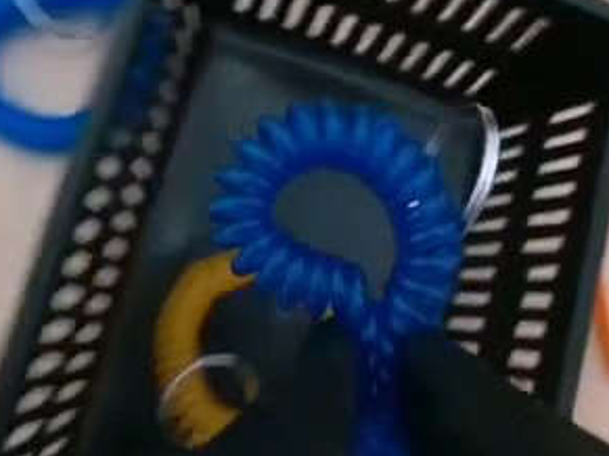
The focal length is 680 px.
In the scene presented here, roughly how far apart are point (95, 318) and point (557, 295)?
107 millimetres

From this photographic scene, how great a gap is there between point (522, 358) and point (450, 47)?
82 millimetres

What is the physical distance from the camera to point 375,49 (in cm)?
18.7

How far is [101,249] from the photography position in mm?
152

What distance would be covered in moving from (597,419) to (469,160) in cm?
8.7

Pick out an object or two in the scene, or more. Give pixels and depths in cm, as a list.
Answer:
- yellow coil [191,333]: 17.0 cm

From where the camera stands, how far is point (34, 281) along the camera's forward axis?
12.5 centimetres

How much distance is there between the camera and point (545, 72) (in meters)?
0.174

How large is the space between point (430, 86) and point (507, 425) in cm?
14.1

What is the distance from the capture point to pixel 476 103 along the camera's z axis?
0.649 feet

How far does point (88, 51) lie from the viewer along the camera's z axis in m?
0.182

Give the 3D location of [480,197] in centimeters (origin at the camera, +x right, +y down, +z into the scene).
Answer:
(5.1, -0.9, 19.5)

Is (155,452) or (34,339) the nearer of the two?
(34,339)

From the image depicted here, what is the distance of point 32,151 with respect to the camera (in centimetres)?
17.5

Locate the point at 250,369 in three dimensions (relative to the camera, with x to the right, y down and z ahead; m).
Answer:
(-0.014, 0.037, 0.178)

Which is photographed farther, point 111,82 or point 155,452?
point 155,452

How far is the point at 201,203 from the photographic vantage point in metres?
0.183
